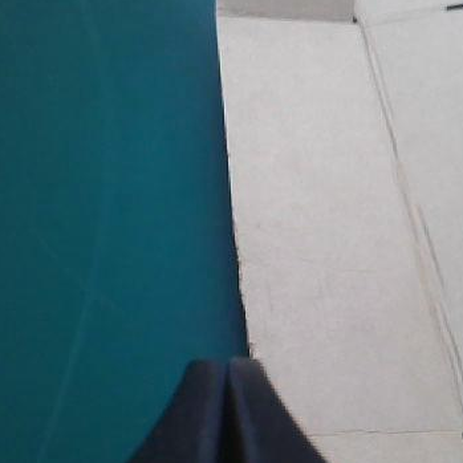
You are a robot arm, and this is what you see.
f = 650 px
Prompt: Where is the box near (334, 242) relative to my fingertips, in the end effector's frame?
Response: The gripper should go 6.3 cm to the right, 6.1 cm down and 23.9 cm forward.

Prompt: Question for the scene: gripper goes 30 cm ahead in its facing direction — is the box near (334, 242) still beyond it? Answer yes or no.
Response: No.

